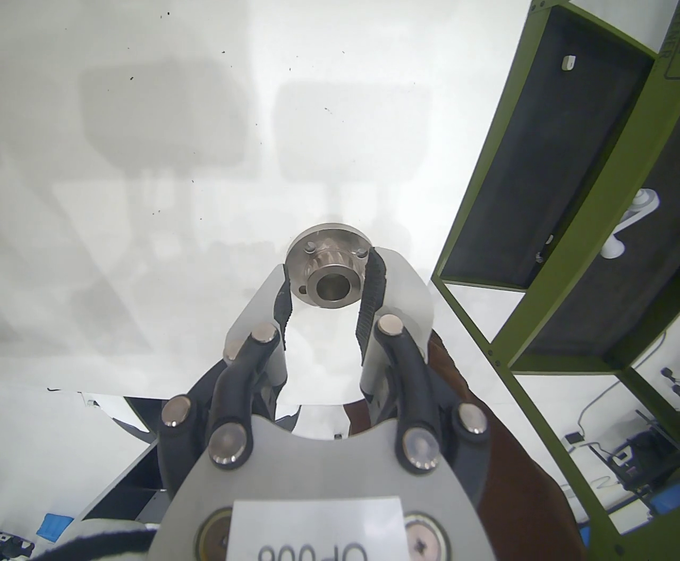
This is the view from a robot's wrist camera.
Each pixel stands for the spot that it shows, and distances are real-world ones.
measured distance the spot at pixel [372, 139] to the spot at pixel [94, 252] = 0.170 m
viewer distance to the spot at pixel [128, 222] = 0.138 m
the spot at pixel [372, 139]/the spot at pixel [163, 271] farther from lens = the spot at pixel [163, 271]
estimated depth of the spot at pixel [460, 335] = 1.118 m
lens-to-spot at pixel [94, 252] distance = 0.147 m
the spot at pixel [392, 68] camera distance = 0.104 m
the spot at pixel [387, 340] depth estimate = 0.081 m
